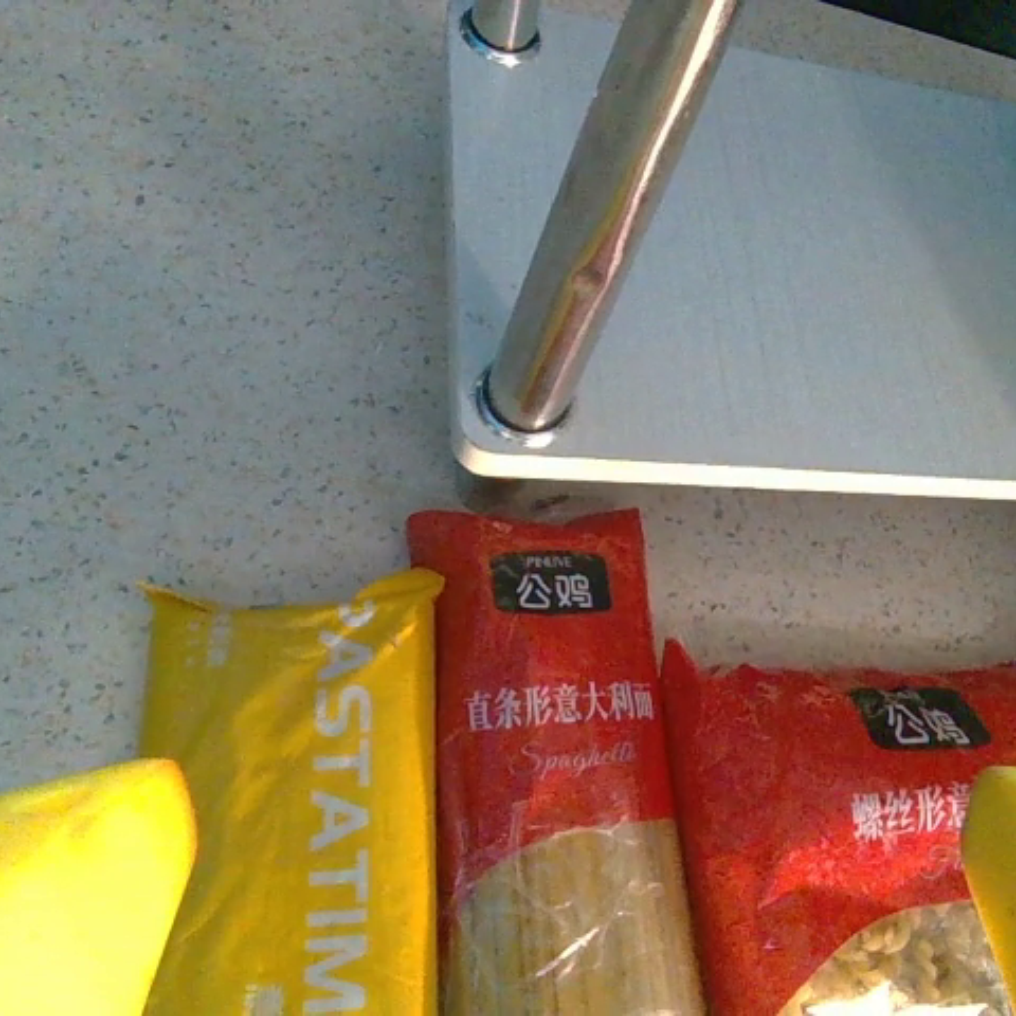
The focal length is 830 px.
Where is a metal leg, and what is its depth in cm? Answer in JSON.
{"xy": [674, 41], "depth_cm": 14.5}
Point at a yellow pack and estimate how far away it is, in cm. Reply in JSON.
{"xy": [293, 714], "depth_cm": 23.4}
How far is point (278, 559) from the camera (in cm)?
27.7
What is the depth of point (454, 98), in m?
0.294
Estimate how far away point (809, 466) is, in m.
0.271
